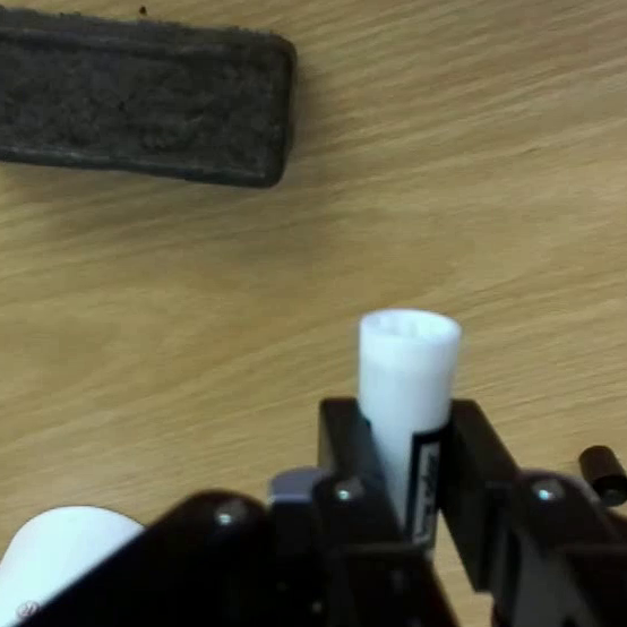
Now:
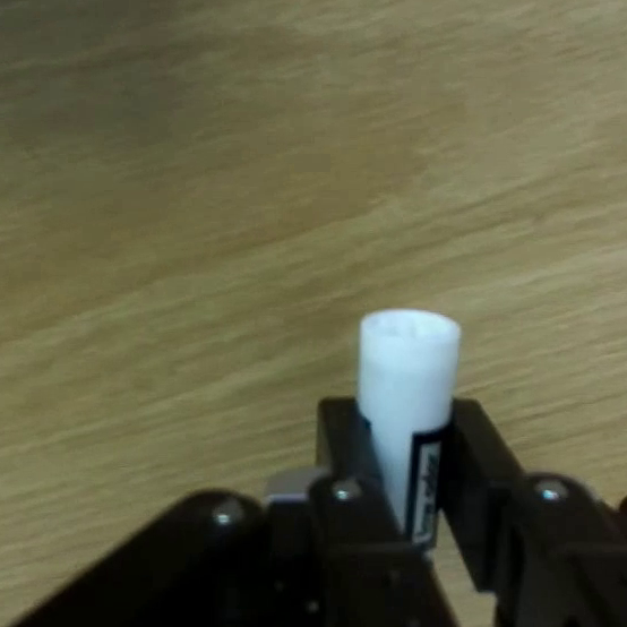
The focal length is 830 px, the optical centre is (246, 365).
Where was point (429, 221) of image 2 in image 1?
[459, 298]
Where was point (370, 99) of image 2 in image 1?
[425, 239]
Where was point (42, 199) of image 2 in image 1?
[255, 288]
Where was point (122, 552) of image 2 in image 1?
on the gripper
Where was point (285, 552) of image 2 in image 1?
on the gripper
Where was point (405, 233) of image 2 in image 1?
[446, 304]
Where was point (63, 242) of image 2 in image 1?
[265, 309]
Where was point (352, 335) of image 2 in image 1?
hidden
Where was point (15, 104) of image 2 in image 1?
[245, 244]
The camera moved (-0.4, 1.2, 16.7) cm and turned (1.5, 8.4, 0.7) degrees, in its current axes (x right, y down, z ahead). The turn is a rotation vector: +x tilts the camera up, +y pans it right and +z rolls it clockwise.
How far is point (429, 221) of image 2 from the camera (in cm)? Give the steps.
Match in image 1: (459, 298)
Lens distortion: small
With the camera's turn undone = (459, 298) rotated by (-1.5, -8.4, -0.7) degrees = (332, 320)
Disparity in y = 320 - 221 = 99 px
Pixels from centre = 320 - 365 = -45 px
Depth = (focal length × move down - pixels from centre × move ahead) / disparity = (830 × 1.2 - (-45) × 16.7) / 99 = (996 - (-751.5)) / 99 = 1747.5 / 99 = 17.7 cm
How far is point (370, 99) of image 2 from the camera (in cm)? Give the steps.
Match in image 1: (425, 239)
Lens distortion: small
With the camera's turn undone = (425, 239) rotated by (-1.5, -8.4, -0.7) degrees = (299, 262)
Disparity in y = 262 - 99 = 163 px
Pixels from centre = 262 - 365 = -103 px
Depth = (focal length × move down - pixels from centre × move ahead) / disparity = (830 × 1.2 - (-103) × 16.7) / 163 = (996 - (-1720.1)) / 163 = 2716.1 / 163 = 16.7 cm
